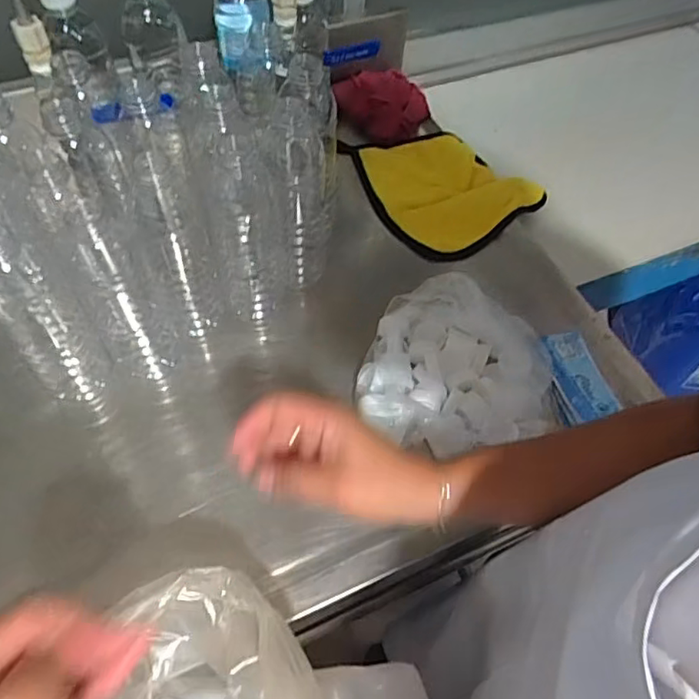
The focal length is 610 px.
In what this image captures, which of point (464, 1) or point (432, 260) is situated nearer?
point (432, 260)

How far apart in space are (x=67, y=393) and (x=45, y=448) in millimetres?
53

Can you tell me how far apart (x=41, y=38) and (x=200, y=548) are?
0.482 m

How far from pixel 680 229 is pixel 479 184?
27.6cm

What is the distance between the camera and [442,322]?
61.0cm

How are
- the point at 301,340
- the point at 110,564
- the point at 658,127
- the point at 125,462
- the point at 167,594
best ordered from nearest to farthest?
1. the point at 167,594
2. the point at 110,564
3. the point at 125,462
4. the point at 301,340
5. the point at 658,127

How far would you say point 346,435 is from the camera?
37.6 cm

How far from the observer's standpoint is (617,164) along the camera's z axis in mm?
971

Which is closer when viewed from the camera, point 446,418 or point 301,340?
point 446,418

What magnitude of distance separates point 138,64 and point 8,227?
0.248 metres

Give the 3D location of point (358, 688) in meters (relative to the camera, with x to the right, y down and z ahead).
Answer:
(0.006, 0.223, 0.403)

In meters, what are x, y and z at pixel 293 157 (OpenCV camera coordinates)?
(-0.047, -0.164, 0.521)

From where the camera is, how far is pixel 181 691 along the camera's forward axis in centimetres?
42.2

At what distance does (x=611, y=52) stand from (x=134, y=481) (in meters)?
0.957

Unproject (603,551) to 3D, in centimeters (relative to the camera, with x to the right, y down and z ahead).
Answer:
(12.4, 9.9, 29.9)

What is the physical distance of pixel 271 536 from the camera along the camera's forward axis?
51.3 cm

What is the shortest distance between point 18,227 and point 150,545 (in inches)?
11.30

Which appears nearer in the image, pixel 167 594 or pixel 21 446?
pixel 167 594

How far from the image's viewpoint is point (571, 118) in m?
0.991

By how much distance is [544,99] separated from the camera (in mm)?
983

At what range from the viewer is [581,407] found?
0.580m

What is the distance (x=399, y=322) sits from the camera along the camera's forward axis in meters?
0.610

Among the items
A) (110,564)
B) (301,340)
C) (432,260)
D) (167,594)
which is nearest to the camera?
(167,594)
